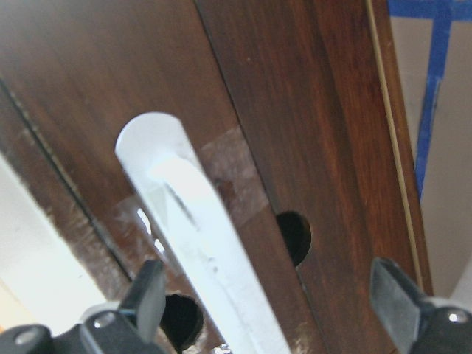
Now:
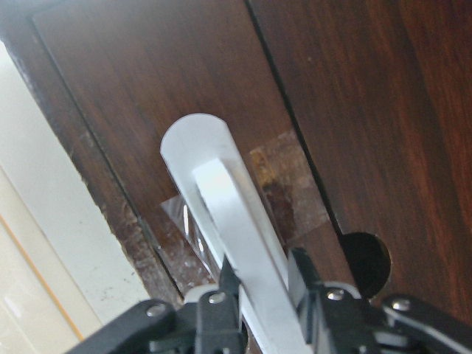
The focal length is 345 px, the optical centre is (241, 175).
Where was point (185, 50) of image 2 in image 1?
[137, 47]
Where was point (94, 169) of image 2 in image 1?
[39, 173]
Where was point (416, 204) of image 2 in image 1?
[329, 184]
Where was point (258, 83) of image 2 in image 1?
[206, 82]
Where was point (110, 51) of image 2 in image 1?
[55, 44]
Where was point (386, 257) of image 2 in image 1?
[308, 230]
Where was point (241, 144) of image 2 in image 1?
[192, 140]
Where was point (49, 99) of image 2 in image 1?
out of view
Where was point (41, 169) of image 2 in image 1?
out of view
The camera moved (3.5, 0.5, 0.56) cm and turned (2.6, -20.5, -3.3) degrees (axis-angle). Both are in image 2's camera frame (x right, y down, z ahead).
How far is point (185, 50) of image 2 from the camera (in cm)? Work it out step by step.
Same point in image 1: (137, 47)
Lens distortion: small
Without the rotation = (137, 47) rotated by (-2.6, 20.5, 3.3) degrees = (271, 67)
Parallax in x = 271 - 185 = 86 px
Pixels from centre = 271 - 241 = 30 px
Depth = (focal length × move right - pixels from centre × move ahead) / parallax = (345 × 3.5 - 30 × 0.56) / 86 = (1207.5 - 16.8) / 86 = 1190.7 / 86 = 13.8 cm
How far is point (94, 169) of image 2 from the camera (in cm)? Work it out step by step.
Same point in image 1: (39, 173)
Lens distortion: small
Without the rotation = (39, 173) rotated by (-2.6, 20.5, 3.3) degrees = (181, 181)
Parallax in x = 181 - 94 = 87 px
Pixels from centre = 181 - 241 = -60 px
Depth = (focal length × move right - pixels from centre × move ahead) / parallax = (345 × 3.5 - (-60) × 0.56) / 87 = (1207.5 - (-33.6)) / 87 = 1241.1 / 87 = 14.3 cm
